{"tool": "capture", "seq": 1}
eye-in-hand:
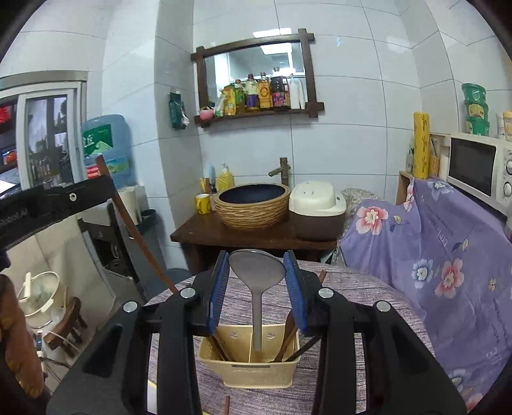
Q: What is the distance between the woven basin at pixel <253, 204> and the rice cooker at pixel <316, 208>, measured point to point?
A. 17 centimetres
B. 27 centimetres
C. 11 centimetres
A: B
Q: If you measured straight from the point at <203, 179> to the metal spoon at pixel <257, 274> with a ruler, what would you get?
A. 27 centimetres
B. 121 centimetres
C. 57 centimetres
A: B
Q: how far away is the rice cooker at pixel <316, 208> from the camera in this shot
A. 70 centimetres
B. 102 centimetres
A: A
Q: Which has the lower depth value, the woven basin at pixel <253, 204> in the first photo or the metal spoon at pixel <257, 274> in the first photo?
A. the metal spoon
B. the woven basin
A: A
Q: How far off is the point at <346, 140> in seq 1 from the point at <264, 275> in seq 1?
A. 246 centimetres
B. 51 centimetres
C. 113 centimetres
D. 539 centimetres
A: C
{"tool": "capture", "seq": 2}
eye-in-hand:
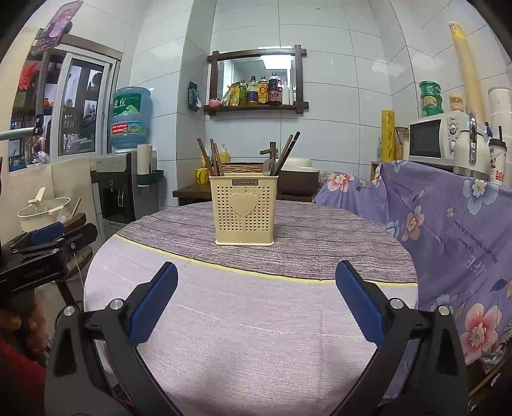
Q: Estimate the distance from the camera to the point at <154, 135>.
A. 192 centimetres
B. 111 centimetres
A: B
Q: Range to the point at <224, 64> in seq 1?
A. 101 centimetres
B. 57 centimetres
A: A
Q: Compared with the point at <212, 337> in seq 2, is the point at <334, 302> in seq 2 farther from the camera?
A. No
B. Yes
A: B
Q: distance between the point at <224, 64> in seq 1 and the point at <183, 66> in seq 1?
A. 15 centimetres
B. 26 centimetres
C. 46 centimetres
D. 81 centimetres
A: B
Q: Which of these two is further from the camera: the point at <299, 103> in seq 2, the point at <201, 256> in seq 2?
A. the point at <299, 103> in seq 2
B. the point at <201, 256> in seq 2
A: A
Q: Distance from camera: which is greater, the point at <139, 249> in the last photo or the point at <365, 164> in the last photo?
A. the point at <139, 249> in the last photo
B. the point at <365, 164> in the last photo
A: B
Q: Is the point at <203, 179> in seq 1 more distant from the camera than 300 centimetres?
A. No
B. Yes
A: A
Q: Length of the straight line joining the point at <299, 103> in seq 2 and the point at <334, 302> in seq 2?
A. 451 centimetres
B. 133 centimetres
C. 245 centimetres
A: B
